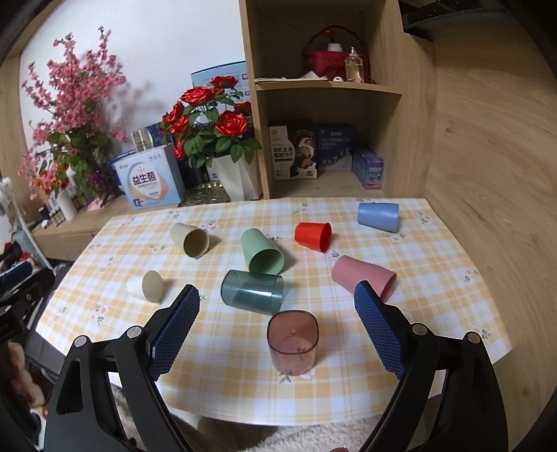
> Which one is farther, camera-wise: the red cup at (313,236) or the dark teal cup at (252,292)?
The red cup
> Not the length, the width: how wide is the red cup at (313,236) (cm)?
5.7 centimetres
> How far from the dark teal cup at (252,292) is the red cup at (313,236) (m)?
0.182 metres
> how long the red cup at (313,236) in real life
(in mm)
86 millimetres
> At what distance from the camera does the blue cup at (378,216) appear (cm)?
48.0 centimetres
